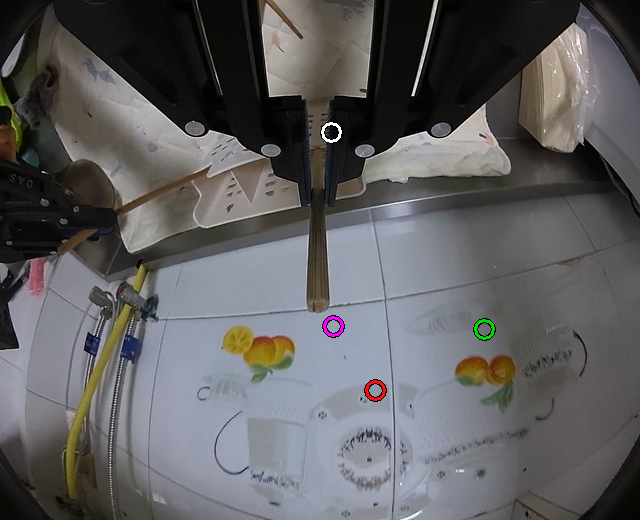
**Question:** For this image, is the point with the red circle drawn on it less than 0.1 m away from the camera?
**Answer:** no

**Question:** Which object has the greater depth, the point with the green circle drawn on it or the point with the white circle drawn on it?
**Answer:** the point with the green circle drawn on it

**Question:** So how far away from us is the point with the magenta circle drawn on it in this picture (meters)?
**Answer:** ~0.252 m

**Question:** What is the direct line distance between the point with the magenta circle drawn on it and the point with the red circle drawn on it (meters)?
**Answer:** ~0.081 m

